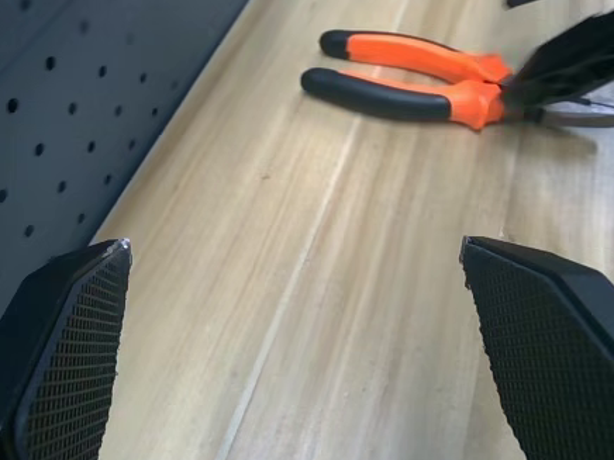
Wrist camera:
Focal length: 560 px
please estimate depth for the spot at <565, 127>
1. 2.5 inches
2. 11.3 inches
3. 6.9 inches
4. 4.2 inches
2.

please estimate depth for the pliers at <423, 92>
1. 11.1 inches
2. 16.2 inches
1.

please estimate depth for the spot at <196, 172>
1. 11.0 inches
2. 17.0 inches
1.

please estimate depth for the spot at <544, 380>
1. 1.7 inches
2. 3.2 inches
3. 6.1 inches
2.

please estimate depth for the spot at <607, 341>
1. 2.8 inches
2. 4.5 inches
1.

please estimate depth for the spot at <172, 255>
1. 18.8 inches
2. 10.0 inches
2.

